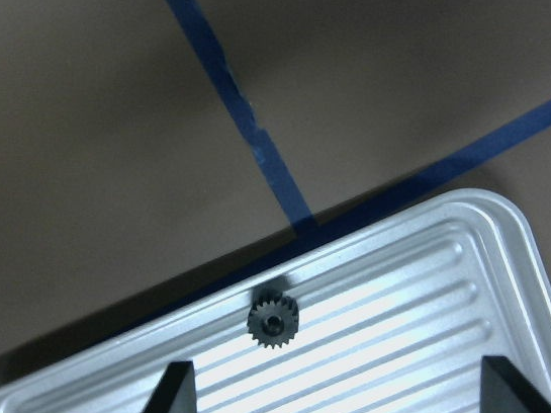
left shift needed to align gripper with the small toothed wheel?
yes
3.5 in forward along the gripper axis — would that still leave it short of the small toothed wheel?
no
